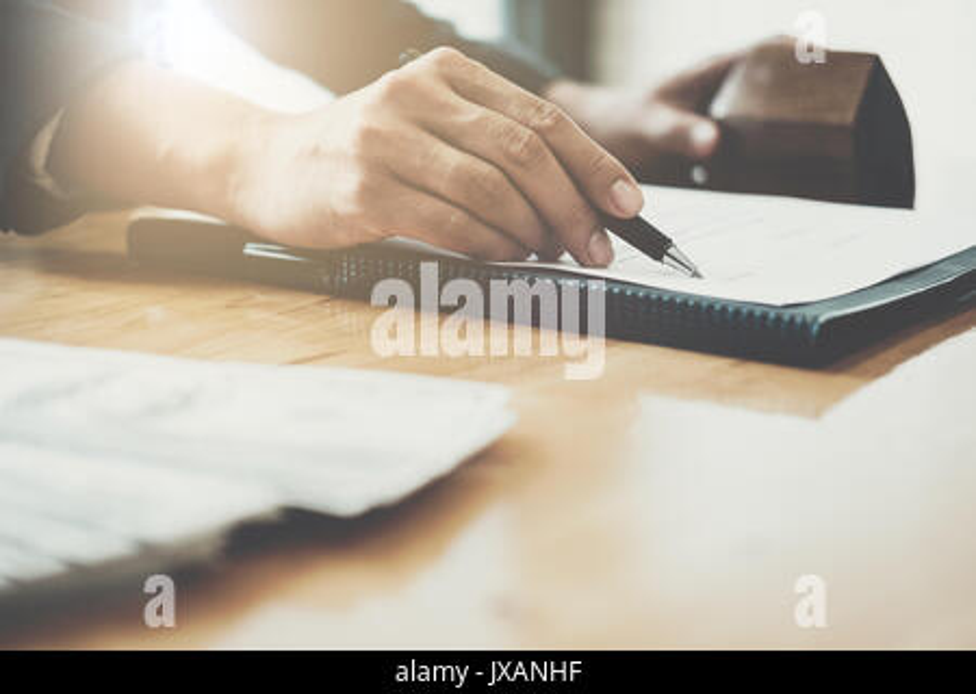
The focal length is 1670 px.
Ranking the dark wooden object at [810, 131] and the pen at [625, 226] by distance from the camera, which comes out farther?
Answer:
dark wooden object
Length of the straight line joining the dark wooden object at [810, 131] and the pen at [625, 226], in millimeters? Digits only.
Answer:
250
